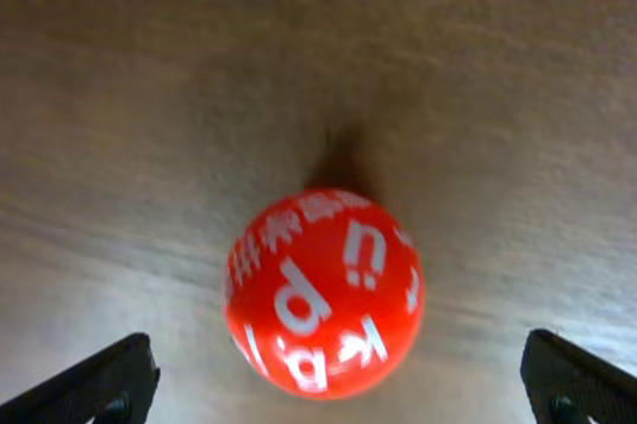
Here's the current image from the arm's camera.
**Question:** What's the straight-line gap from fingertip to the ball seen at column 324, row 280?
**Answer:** Looks like 1.8 centimetres.

